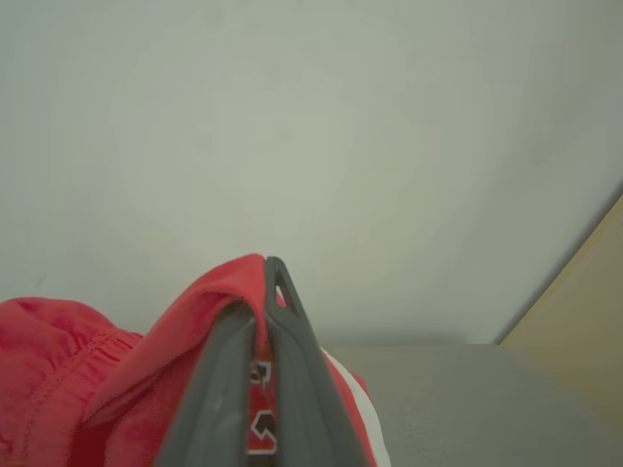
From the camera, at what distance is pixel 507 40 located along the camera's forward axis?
0.433m

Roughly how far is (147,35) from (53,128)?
0.472ft

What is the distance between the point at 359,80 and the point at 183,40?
0.679 ft

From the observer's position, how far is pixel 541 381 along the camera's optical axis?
1.991ft

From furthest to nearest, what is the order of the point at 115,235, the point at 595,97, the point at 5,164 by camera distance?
the point at 595,97
the point at 115,235
the point at 5,164

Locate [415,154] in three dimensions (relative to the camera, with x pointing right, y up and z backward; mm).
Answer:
(149, 114, -486)

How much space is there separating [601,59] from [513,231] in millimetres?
296

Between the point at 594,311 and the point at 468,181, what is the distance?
44.2 cm

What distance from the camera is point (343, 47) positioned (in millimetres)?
382

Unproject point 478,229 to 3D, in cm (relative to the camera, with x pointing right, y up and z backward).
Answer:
(30.6, 0.7, -61.2)

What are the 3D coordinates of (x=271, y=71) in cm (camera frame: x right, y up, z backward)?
(-4.6, 18.6, -37.0)

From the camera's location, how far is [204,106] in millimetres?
363

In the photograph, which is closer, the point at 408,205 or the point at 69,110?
the point at 69,110

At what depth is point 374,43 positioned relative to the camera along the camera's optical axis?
1.281ft

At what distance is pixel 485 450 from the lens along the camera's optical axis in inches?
15.72

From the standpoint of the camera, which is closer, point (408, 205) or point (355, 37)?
point (355, 37)

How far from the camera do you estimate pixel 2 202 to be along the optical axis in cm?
32.5

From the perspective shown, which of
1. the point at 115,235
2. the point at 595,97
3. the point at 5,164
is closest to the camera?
the point at 5,164

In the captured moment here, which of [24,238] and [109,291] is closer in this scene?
[24,238]

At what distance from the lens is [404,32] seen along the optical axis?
394 mm

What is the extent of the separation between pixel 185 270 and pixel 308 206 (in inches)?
8.17

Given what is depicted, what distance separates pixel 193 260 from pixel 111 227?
119 millimetres

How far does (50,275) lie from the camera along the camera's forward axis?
1.251 feet
